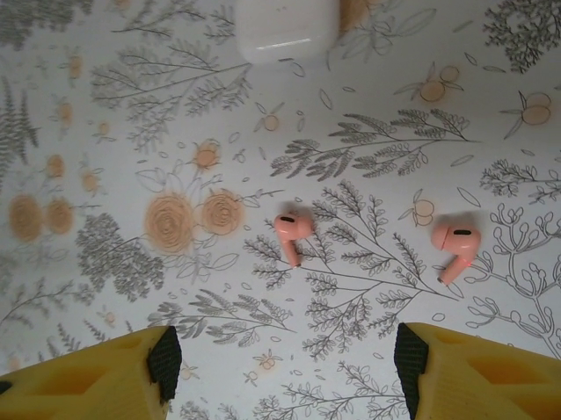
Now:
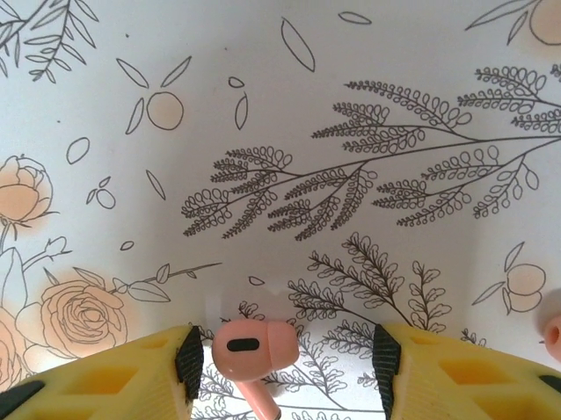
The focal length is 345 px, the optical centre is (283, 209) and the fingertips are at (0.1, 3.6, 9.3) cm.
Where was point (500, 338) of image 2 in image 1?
[412, 238]
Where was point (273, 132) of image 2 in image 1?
[313, 133]
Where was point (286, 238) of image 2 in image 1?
[313, 180]
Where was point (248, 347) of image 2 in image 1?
[289, 221]
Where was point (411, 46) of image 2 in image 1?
[371, 100]
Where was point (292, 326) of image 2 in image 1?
[312, 222]
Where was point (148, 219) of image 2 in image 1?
[256, 168]
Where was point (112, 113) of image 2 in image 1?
[250, 123]
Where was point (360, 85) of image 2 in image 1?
[349, 115]
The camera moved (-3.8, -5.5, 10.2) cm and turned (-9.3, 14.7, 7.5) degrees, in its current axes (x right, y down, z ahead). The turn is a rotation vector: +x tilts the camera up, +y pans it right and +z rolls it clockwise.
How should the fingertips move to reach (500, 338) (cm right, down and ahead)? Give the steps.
Same point in image 1: (412, 238)
Lens distortion: small
Corrected for the turn = (412, 238) rotated by (9.3, -14.7, -7.5) degrees = (317, 171)
Shift in x = 317 − 500 = -183 px
Pixels from centre = 317 − 283 = 34 px
Depth = (focal length × move right − pixels from centre × move ahead) ÷ shift = (345 × (-3.8) − 34 × 10.2) ÷ (-183) = (-1311 − 346.8) ÷ (-183) = -1657.8 ÷ (-183) = 9.1 cm
Right of the camera = (x − centre x) × depth ÷ focal length = (500 − 283) × 9.1 ÷ 345 = 5.7 cm
Down from the camera = (y − centre y) × depth ÷ focal length = (338 − 209) × 9.1 ÷ 345 = 3.4 cm
From the fingertips = (right, down, depth) − fingertips = (5.7, 3.4, 9.1) − (0.1, 3.6, 9.3) = (5.6, -0.2, -0.2) cm
Would closing now pinch that exact spot? no
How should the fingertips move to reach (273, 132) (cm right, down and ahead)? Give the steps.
Same point in image 1: (313, 133)
Lens distortion: small
Corrected for the turn = (313, 133) rotated by (9.3, -14.7, -7.5) degrees = (208, 72)
Shift in x = 208 − 273 = -65 px
Pixels from centre = 208 − 283 = -75 px
Depth = (focal length × move right − pixels from centre × move ahead) ÷ shift = (345 × (-3.8) − (-75) × 10.2) ÷ (-65) = (-1311 − (-765)) ÷ (-65) = -546 ÷ (-65) = 8.4 cm
Right of the camera = (x − centre x) × depth ÷ focal length = (273 − 283) × 8.4 ÷ 345 = -0.2 cm
Down from the camera = (y − centre y) × depth ÷ focal length = (132 − 209) × 8.4 ÷ 345 = -1.9 cm
From the fingertips = (right, down, depth) − fingertips = (-0.2, -1.9, 8.4) − (0.1, 3.6, 9.3) = (-0.3, -5.5, -0.9) cm
Would closing now pinch that exact spot? no
